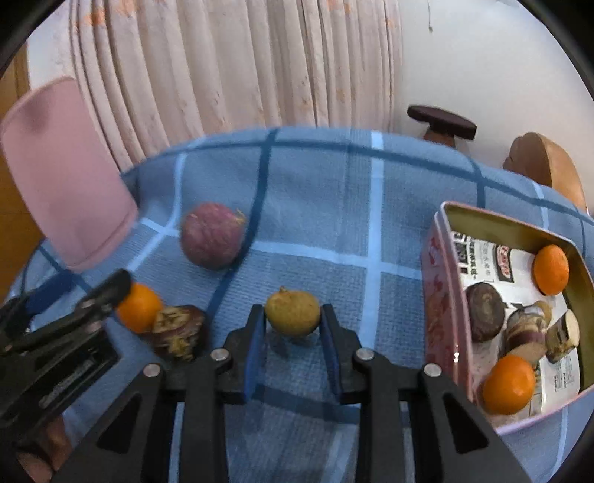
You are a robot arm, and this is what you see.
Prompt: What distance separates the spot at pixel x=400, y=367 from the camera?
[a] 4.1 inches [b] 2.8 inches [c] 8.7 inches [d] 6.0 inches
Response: b

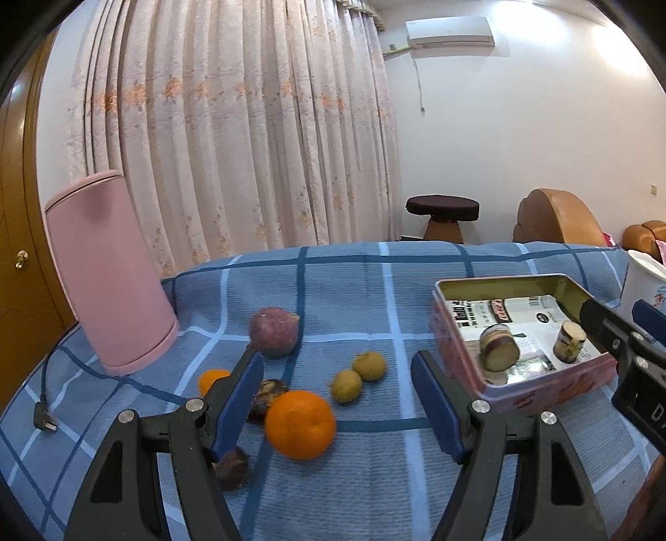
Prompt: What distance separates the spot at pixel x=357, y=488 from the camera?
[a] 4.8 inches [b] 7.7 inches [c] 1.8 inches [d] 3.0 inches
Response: a

